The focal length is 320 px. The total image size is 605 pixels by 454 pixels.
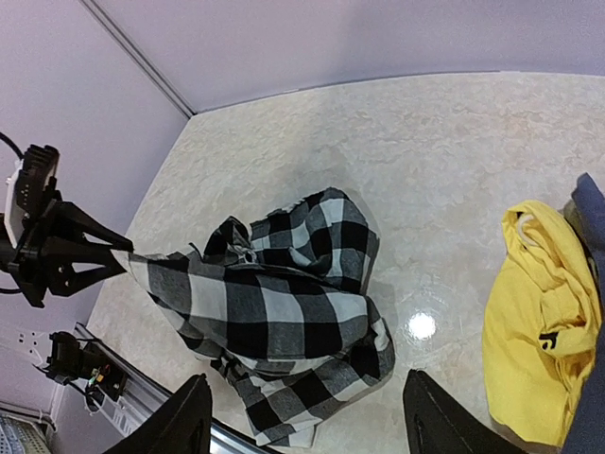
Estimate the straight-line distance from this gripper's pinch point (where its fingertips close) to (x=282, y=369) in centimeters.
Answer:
22.5

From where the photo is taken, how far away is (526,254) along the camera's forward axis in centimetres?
25.2

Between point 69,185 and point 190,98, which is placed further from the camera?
point 190,98

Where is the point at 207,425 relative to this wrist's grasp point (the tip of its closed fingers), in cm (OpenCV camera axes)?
(-3.2, 1.2, -0.6)

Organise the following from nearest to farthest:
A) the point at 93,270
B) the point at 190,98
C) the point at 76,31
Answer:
the point at 93,270 < the point at 76,31 < the point at 190,98

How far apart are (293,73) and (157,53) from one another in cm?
41.3

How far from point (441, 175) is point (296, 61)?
0.446 metres

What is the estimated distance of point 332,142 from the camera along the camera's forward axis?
0.595 m

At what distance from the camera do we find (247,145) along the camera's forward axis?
0.716 metres

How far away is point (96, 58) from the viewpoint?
0.678 m

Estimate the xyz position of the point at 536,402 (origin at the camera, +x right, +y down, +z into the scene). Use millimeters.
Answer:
(199, 151, 197)

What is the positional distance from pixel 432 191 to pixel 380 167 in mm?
102

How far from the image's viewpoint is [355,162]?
0.546 m

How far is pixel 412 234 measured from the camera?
1.421 feet

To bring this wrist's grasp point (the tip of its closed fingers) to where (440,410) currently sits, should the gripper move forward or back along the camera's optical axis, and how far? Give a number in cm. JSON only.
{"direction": "back", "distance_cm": 2.7}

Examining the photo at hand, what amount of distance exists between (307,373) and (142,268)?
21.7 cm

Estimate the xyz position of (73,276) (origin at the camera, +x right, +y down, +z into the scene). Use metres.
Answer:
(-0.212, 0.047, 0.242)

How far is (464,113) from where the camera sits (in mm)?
494

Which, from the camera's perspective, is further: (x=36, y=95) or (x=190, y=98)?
(x=190, y=98)

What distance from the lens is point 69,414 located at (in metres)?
0.550

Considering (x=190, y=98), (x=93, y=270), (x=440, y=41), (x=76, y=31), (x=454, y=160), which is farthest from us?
(x=190, y=98)

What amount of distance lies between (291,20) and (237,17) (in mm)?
129

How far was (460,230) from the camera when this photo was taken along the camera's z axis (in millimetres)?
403

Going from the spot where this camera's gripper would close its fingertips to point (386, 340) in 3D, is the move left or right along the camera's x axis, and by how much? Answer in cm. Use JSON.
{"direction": "right", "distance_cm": 9.5}

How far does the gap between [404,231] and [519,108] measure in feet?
1.028

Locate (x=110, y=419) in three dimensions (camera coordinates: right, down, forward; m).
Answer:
(-0.395, 0.395, 0.492)

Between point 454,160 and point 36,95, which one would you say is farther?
point 36,95
